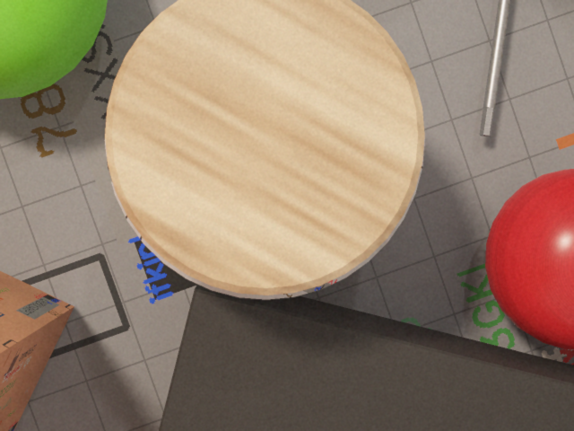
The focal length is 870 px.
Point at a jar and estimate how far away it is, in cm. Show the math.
Pixel: (265, 142)
Edges: (106, 149), (423, 149)
Size in the image = 423 − 106 = 317 px
Real size ≈ 7.7 cm
Distance from the camera = focal length × real size / size in the image = 870 × 7.7 / 317 = 21.1 cm
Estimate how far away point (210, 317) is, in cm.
26.4
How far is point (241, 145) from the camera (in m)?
0.21
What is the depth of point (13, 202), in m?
0.31
